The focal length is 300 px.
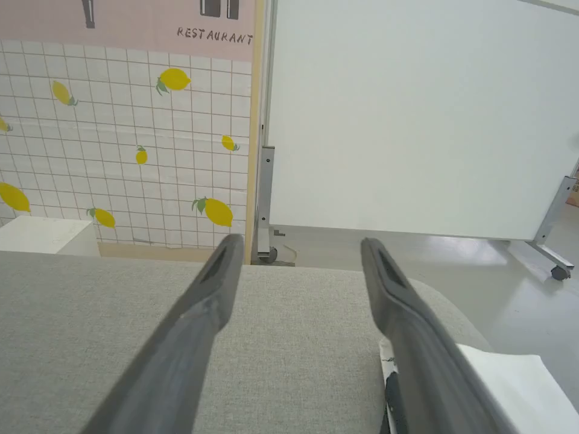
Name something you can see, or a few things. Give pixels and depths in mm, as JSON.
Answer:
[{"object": "garment", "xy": [512, 386], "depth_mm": 248}, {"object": "white rolling board", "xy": [434, 114], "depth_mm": 942}]

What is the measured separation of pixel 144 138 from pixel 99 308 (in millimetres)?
587

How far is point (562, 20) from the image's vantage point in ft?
2.73

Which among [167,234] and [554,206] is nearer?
[167,234]

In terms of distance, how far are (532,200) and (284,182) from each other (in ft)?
3.06

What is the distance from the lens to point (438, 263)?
3.740ft

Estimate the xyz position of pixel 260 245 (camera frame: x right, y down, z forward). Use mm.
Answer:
(-95, 93, 978)

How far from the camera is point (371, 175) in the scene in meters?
1.02

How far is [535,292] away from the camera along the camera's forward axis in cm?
102.2

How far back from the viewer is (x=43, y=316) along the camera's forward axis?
0.29 meters

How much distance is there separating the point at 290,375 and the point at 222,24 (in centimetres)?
72.9

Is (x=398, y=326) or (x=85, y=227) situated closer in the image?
(x=398, y=326)

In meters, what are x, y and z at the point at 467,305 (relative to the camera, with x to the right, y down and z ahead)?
(0.564, 0.283, 0.935)

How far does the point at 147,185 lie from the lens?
83.5 centimetres

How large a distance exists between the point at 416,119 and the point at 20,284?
1021mm

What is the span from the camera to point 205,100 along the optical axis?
29.22 inches

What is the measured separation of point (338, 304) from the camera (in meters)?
0.36

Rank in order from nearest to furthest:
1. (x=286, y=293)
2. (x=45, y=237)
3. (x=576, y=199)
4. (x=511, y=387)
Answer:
(x=511, y=387), (x=286, y=293), (x=45, y=237), (x=576, y=199)
